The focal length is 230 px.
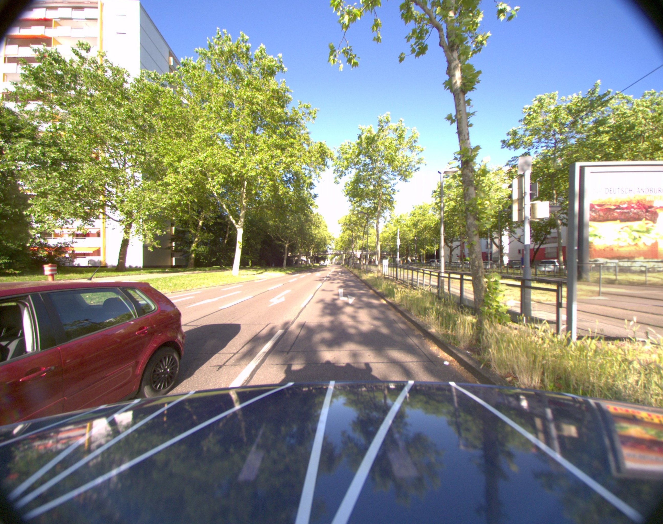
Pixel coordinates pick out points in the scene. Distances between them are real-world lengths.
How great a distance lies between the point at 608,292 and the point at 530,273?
2.48 meters

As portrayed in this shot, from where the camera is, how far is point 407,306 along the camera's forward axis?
696cm

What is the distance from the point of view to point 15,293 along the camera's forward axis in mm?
10517

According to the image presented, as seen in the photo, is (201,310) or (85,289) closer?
(201,310)

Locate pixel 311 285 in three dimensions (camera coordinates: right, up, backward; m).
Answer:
(-1.59, -1.53, -17.05)

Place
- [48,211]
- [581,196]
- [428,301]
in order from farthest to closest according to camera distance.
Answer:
[48,211], [428,301], [581,196]

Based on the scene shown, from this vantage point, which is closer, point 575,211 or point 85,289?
point 575,211

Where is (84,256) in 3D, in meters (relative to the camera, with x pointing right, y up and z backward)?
(-37.69, 1.18, -35.39)

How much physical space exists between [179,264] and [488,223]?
49989 mm

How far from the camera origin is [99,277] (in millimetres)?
16655

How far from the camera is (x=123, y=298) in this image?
2742mm

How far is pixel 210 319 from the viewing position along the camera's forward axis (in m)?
7.41

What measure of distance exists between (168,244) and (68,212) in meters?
30.6

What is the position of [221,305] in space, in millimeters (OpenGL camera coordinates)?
(-4792, -1733, -9991)

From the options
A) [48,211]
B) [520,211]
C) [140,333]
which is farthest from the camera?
[48,211]

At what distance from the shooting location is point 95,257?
3381 centimetres

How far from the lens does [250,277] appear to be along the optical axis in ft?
74.8

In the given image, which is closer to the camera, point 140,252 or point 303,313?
point 303,313

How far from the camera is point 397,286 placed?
1252 cm

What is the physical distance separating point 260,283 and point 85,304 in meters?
17.3

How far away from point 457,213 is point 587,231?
29.9 metres

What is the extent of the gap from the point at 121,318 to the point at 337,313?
19.0ft

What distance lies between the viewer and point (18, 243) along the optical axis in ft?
45.2
